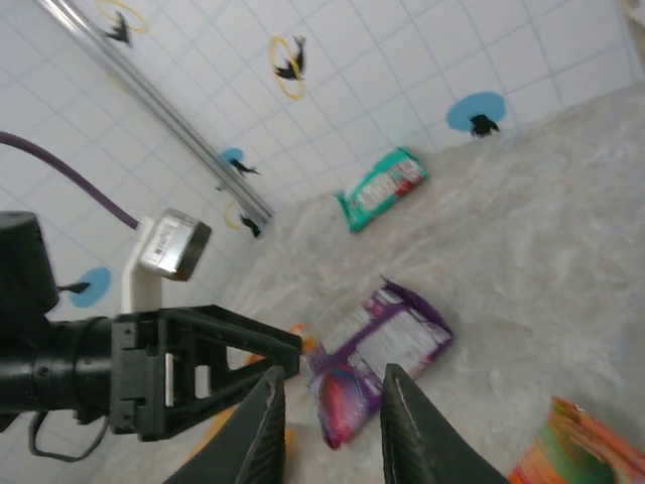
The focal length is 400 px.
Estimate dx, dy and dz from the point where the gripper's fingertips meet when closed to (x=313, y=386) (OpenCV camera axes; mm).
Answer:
(-15, 111, 305)

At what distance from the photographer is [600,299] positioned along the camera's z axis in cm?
30.1

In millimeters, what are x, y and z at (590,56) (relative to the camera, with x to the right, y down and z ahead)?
(319, -224, 471)

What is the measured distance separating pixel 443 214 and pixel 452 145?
18.8 centimetres

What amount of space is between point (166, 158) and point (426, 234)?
2.037 feet

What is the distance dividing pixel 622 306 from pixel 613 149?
7.64 inches

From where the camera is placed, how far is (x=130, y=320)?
219 millimetres

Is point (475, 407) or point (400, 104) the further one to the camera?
point (400, 104)

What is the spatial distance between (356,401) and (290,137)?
22.16 inches

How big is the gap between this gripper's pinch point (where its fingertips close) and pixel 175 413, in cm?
14.7

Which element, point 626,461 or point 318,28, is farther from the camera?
point 318,28

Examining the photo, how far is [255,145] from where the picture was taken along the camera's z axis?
84.3 cm

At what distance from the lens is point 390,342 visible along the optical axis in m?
0.374

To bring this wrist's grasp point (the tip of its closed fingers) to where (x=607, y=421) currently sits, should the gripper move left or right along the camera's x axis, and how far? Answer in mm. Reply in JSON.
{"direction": "right", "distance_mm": 175}

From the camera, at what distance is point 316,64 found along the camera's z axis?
0.636 metres

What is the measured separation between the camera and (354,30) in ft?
1.868

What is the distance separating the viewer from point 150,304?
259mm

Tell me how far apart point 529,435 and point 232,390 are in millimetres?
204

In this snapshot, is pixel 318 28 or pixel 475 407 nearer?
pixel 475 407

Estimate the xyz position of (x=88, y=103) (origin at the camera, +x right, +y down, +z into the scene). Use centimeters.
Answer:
(-46.8, -27.4, 76.7)

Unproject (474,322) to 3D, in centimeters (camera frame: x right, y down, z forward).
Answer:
(13.7, 7.4, 36.4)

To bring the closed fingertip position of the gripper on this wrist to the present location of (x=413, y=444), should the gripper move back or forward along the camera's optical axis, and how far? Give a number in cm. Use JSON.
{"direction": "back", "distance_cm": 3.1}

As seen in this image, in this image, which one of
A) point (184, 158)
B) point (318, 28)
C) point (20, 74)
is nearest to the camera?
point (318, 28)

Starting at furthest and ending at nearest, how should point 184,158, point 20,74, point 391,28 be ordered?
1. point 184,158
2. point 20,74
3. point 391,28

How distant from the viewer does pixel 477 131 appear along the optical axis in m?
0.607

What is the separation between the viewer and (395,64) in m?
0.581

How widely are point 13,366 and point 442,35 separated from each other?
57.0 centimetres
